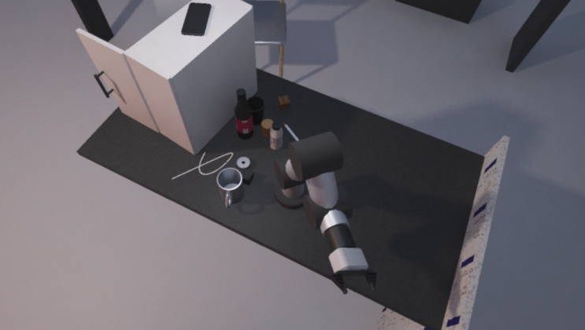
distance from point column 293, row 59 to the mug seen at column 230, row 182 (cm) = 186.3
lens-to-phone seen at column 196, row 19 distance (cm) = 108.9
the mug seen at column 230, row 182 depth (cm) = 124.6
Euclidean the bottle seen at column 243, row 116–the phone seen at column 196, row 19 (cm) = 33.3
